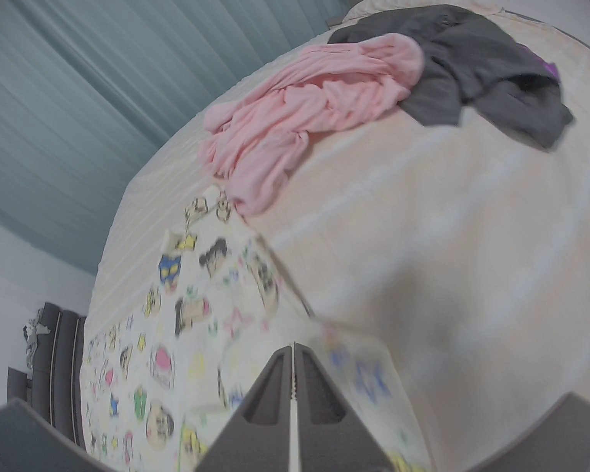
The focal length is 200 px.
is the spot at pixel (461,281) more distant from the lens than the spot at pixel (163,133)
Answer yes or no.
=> no
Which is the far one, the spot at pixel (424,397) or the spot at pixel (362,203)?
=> spot at pixel (362,203)
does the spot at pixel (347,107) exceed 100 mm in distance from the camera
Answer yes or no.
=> yes
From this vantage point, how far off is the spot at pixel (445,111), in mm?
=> 167
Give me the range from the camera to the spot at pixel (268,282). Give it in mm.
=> 150
